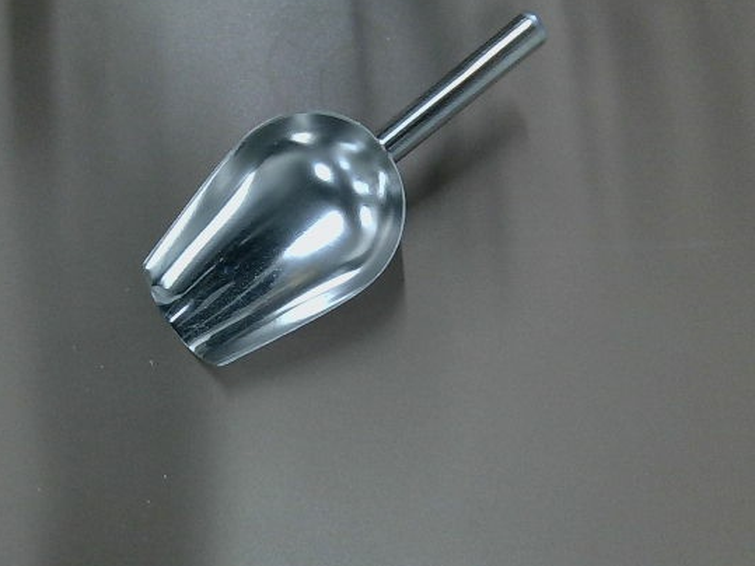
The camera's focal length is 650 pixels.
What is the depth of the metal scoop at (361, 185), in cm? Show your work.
Physical size ≈ 7.6 cm
Opposite edges: (318, 113), (398, 246)
Apparent size = √((398 − 318)² + (246 − 113)²) = 155 px
Distance from the camera = focal length × physical size ÷ apparent size = 650 × 7.6 ÷ 155 = 31.9 cm
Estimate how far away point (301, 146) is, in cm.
32.1
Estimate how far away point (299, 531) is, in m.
0.345
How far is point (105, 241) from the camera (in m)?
0.357
